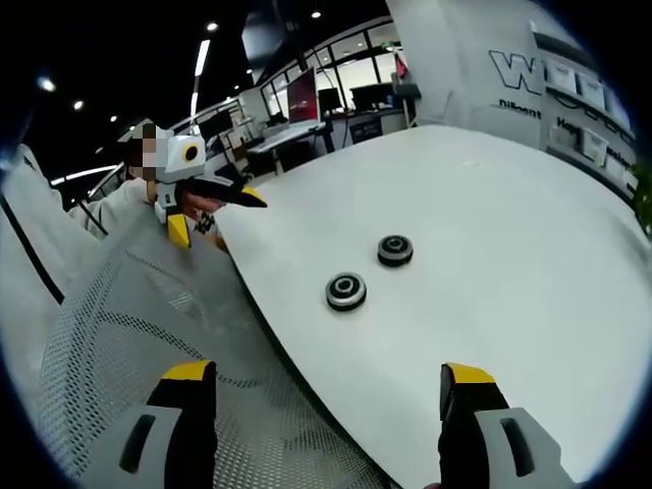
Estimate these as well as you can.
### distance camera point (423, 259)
0.246 m

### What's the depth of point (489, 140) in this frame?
0.619 m

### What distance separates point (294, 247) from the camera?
0.326 m

